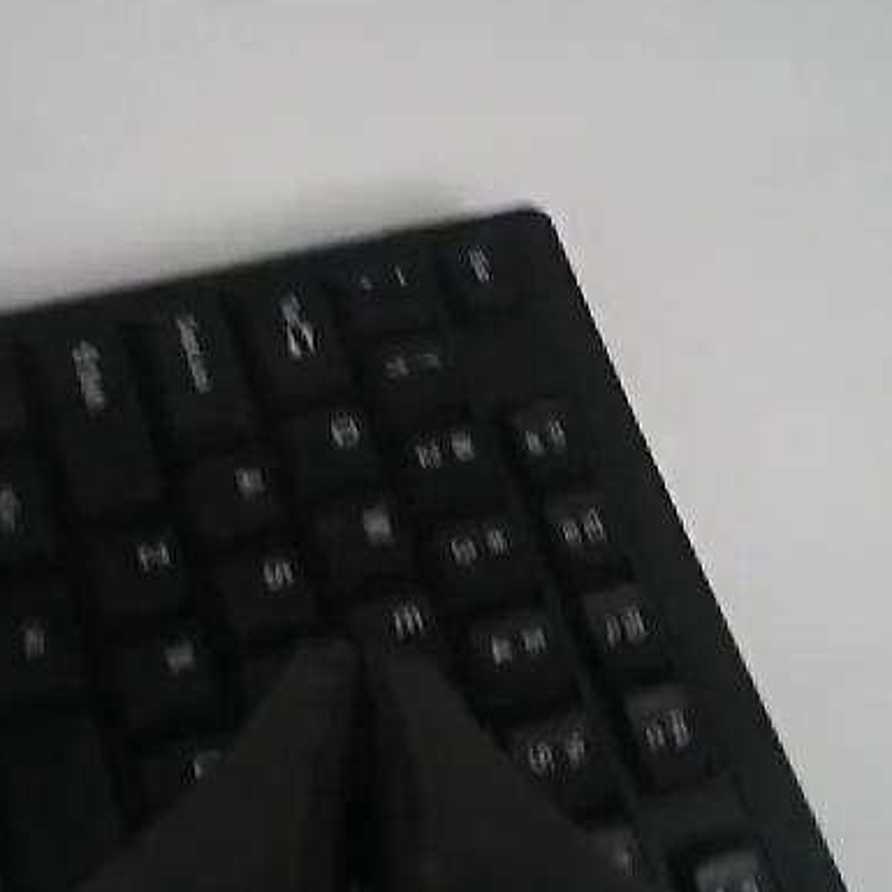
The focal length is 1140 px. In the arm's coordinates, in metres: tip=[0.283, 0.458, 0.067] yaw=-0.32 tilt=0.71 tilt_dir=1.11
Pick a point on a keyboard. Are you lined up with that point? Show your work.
Keyboard: at (105, 499)
Going straight down, the gripper lands at: (282, 815)
Error right in the image ≈ -0.033 m
Error up in the image ≈ 0.049 m
Image right, in the arm's axes = (cos(yaw), sin(yaw)) = (cos(-0.32), sin(-0.32)) = (0.949, -0.315)
Image up, in the arm's axes = (-sin(yaw), cos(yaw)) = (0.315, 0.949)
Move = error right × image right + error up × image up = -0.033 × (0.949, -0.315) + 0.049 × (0.315, 0.949) = (-0.016, 0.057) m
New position = tip + move = (0.283, 0.458) + (-0.016, 0.057) = (0.267, 0.515) m
Distance to move = √((-0.016)² + 0.057²) = 0.059 m
Lined up (within 0.02 m)? 0.059 ≥ 0.02, so no
